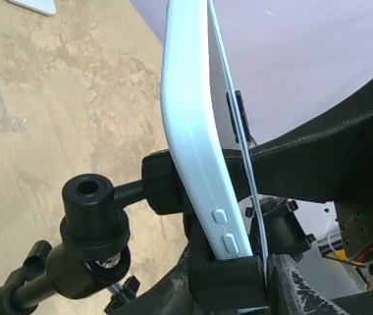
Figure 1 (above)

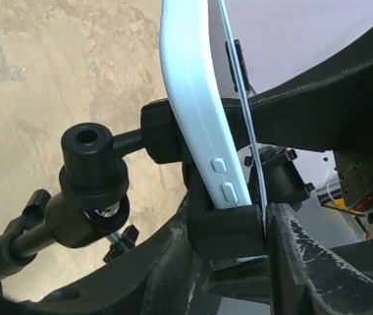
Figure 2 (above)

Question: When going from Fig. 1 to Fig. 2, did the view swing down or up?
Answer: down

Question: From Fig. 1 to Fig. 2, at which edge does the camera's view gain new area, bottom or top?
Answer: bottom

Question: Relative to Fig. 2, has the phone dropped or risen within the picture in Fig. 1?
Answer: dropped

